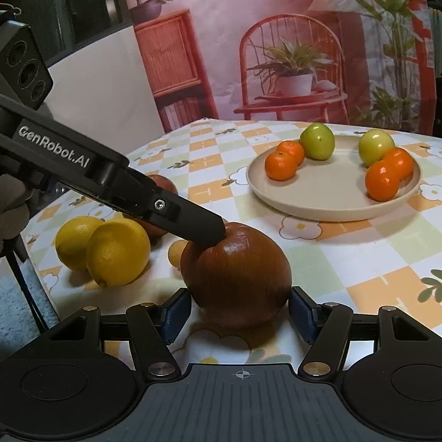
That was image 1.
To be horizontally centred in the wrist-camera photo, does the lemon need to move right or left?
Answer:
Right.
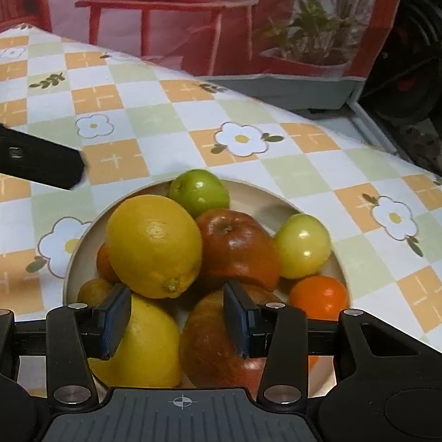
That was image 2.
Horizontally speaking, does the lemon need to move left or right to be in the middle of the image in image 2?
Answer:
Right.
